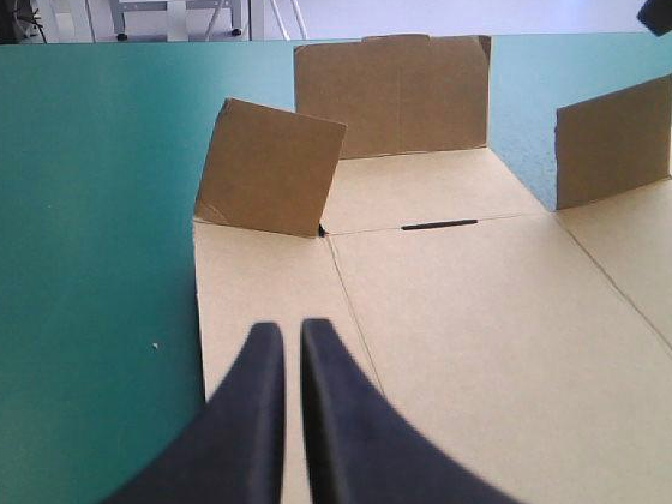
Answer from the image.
claw tip to the box seen at [510, 322] distance (inches)	11.6
